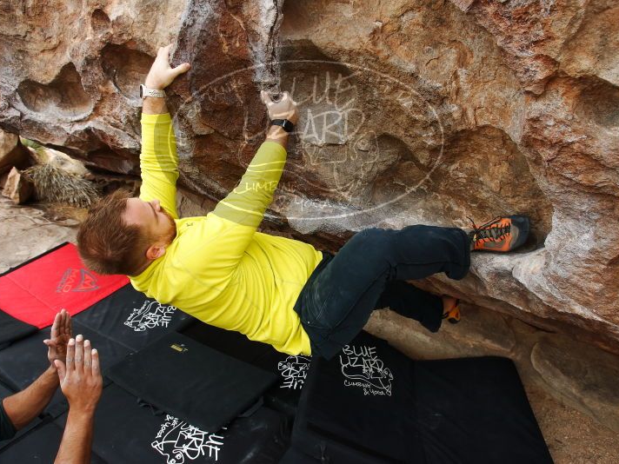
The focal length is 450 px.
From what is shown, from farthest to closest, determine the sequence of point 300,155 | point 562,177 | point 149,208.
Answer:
point 300,155
point 149,208
point 562,177

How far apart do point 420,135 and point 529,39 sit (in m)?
0.62

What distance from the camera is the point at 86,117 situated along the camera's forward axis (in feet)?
8.63

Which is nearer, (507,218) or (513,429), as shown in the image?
(507,218)

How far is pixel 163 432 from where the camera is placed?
87.3 inches

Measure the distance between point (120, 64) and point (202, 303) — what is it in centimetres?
134

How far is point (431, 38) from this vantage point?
1.63 m

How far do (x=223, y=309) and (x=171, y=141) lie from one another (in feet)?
2.74

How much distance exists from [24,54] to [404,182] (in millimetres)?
2289

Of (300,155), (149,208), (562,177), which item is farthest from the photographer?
(300,155)

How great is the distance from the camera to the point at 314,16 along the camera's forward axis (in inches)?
70.4

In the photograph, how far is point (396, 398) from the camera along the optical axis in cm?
242

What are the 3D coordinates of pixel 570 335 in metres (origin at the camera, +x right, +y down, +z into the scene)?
(1.22, 0.49, 2.13)

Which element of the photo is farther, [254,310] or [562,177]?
[254,310]

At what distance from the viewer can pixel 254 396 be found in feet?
7.70

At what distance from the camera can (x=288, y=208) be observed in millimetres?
2413

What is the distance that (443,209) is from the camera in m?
2.08

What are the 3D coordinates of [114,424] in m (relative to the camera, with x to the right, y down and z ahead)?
(-0.97, 0.96, 2.25)

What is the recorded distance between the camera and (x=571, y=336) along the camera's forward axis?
2.15m

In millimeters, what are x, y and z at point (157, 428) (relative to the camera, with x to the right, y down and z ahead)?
(-750, 973, 2238)

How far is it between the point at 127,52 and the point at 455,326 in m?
2.30

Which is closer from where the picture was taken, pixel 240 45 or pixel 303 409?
pixel 240 45

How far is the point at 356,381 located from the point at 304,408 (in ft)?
1.23
